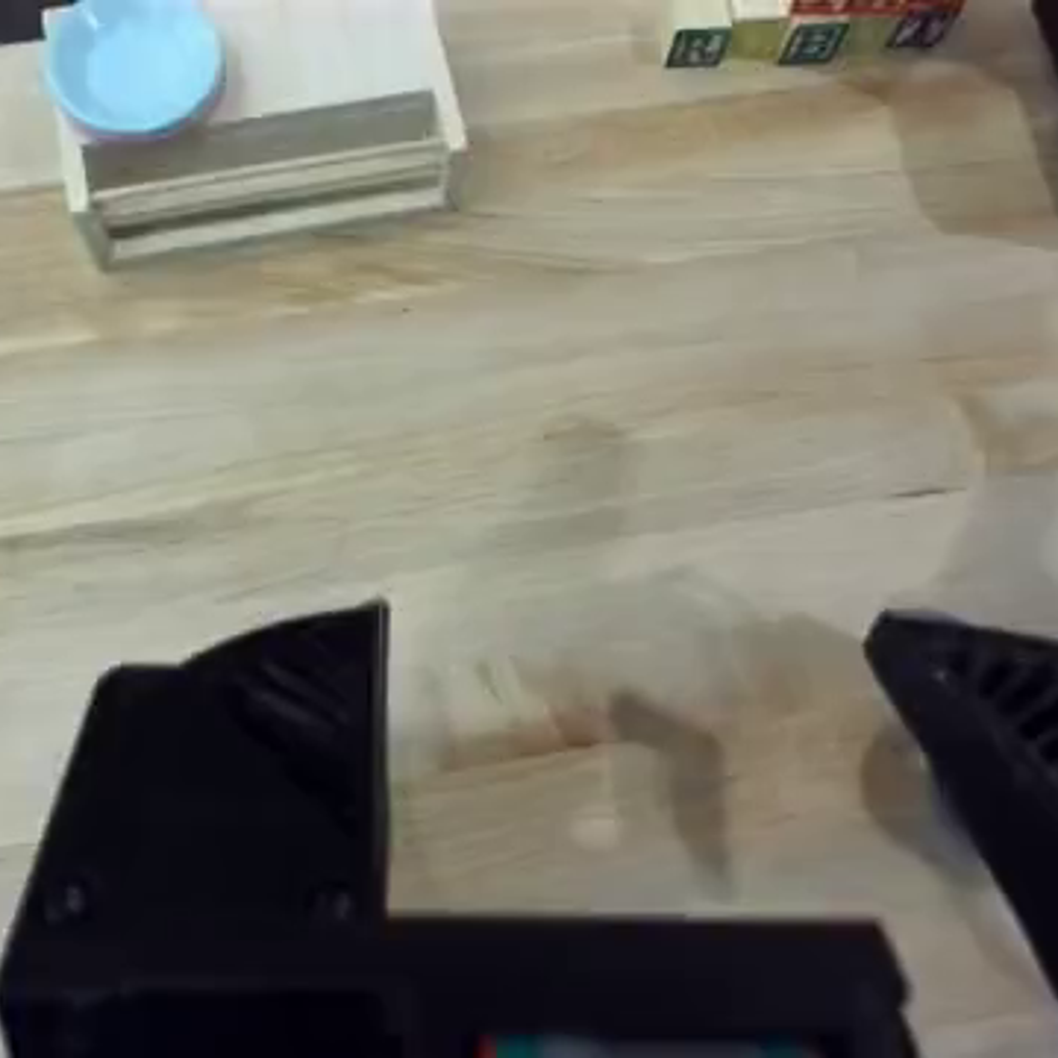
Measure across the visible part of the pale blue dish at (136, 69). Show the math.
Physical span ≈ 8.1 cm
Opposite edges: (45, 70), (224, 70)
Apparent span = 224 - 45 = 179 px
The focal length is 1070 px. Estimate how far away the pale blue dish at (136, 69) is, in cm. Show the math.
Distance = focal length × physical span / apparent span = 1070 × 8.1 / 179 = 48.4 cm
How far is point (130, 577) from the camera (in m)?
0.49
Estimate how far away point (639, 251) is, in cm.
54.1
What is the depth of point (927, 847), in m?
0.47
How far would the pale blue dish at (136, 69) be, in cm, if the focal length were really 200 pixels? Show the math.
Distance = focal length × physical span / apparent span = 200 × 8.1 / 179 = 9.1 cm
